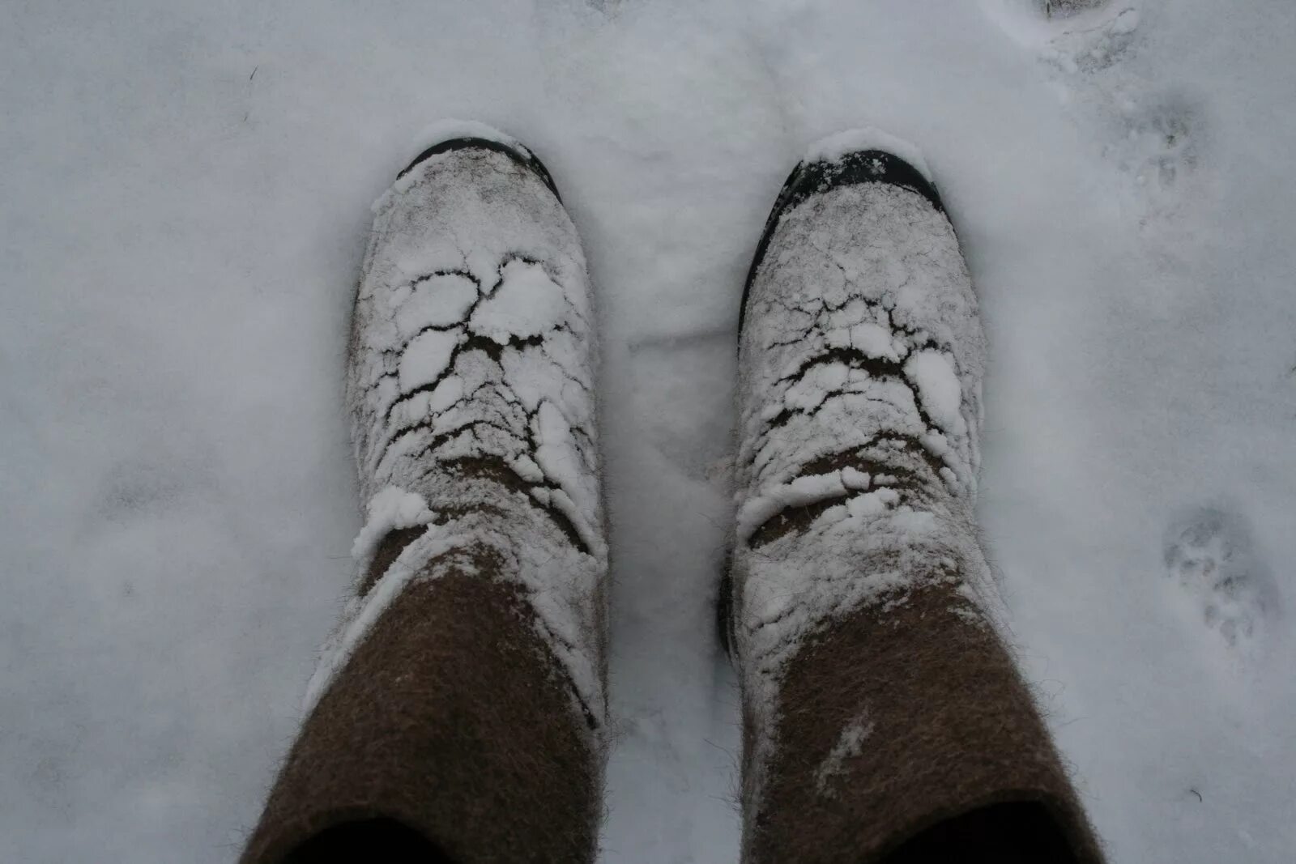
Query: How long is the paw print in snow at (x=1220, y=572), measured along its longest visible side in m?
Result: 0.06 m
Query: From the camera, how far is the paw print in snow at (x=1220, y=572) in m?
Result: 0.44 m
